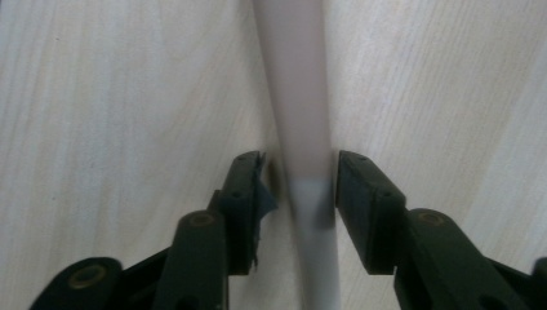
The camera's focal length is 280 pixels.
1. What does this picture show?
It shows a long, pale, smooth object between the dark jaws of a gripper, with a light wooden-looking surface behind it.
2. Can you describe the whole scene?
A pair of black gripper fingers reaches in from the bottom of the view, one on each side of a long, pale, rod-like object. The object runs from the top edge to the bottom edge, and its lower part looks lighter than its upper part. Behind everything is a pale surface with a wood grain.
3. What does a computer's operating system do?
It manages the computer's hardware and lets other programs run on it.
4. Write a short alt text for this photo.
Two black gripper fingers on either side of a pale rod-shaped object above a light wood-grain surface.
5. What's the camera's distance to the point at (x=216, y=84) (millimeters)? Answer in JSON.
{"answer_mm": 106}
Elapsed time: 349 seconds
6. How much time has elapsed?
349 seconds
